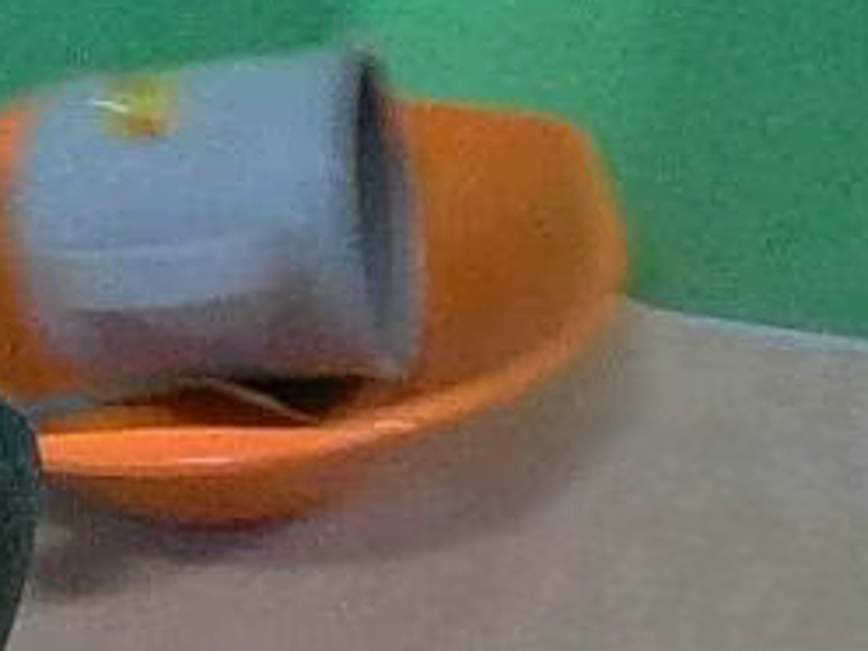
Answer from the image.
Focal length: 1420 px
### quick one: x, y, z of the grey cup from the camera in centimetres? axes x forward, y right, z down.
(30.1, -4.3, -2.4)

